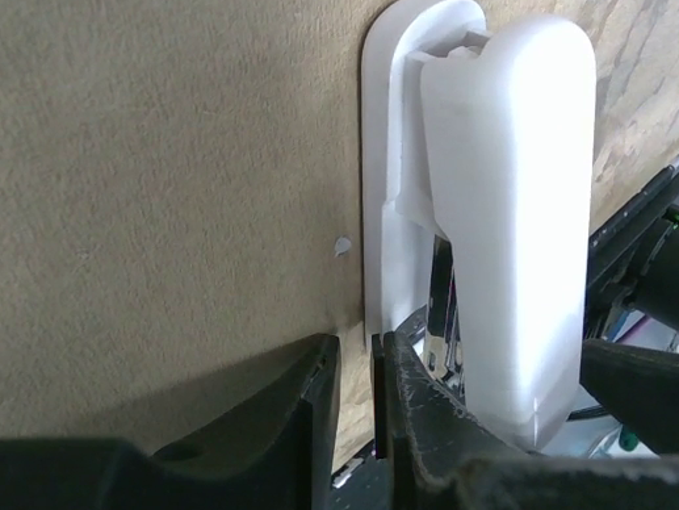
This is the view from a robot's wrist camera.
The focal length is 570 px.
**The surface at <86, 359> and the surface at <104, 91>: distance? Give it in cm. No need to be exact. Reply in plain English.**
5 cm or so.

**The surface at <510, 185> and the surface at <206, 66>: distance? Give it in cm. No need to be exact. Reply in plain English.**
5 cm or so.

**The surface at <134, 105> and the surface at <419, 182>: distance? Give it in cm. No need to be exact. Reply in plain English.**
6 cm or so.

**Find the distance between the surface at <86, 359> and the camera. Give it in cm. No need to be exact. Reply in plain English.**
I'd estimate 10 cm.

